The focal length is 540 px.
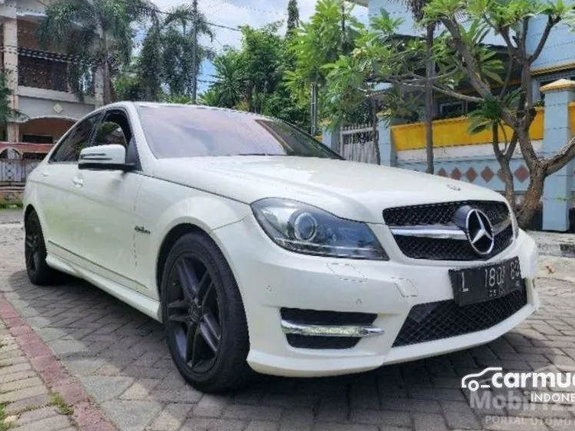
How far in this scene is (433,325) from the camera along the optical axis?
2319 millimetres

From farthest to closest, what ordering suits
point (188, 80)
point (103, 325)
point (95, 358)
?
1. point (188, 80)
2. point (103, 325)
3. point (95, 358)

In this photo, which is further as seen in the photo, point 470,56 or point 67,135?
point 470,56

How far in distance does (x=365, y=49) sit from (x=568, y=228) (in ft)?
13.4

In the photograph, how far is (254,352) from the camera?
7.33 feet

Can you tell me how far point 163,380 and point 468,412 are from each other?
1.47m

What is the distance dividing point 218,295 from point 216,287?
3cm

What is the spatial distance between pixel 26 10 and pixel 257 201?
2445 cm

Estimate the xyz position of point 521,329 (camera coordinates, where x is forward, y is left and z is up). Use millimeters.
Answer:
(3613, -1568, -765)

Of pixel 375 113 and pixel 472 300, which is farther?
pixel 375 113

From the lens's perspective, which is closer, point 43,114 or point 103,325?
point 103,325

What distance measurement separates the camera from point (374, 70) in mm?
8210

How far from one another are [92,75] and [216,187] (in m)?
24.2

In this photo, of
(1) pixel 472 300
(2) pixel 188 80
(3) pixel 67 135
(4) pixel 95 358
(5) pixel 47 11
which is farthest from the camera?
(2) pixel 188 80

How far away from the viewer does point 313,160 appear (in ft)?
11.3

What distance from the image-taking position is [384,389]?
2.61 meters

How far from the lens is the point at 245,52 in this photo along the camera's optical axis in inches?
938

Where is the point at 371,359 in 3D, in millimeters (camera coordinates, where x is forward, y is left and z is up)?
(2176, -342, -583)

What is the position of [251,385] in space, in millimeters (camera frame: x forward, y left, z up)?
(2614, 177, -829)

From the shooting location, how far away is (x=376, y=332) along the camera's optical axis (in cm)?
217

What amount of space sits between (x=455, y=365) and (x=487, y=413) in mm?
536

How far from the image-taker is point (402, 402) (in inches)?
97.3

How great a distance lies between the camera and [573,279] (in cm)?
551
